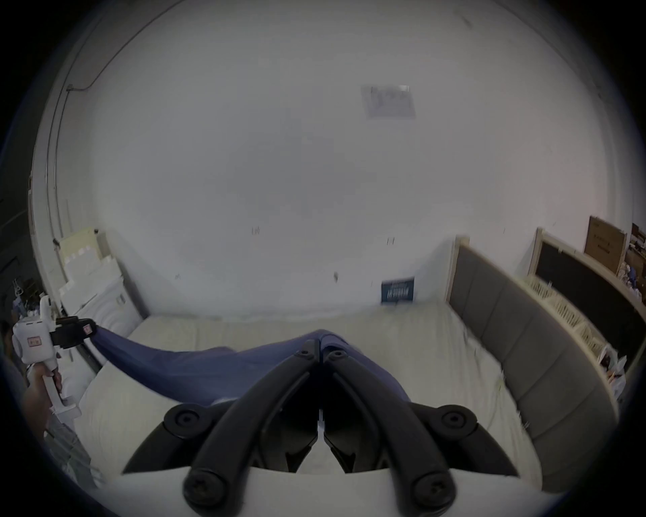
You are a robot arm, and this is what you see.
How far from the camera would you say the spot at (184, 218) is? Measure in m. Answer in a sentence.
That's 0.824 meters.
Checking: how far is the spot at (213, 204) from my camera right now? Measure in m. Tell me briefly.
Roughly 0.793 meters from the viewpoint.
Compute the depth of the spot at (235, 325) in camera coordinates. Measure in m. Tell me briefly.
Roughly 0.902 meters from the viewpoint.
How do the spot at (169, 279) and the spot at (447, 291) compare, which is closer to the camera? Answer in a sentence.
That would be the spot at (447, 291).
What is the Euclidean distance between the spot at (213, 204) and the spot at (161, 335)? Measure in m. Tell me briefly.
Approximately 0.839 meters.
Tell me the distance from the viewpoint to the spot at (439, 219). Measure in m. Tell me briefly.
0.781 meters.
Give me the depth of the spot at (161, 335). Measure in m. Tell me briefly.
Somewhere near 0.805 meters.
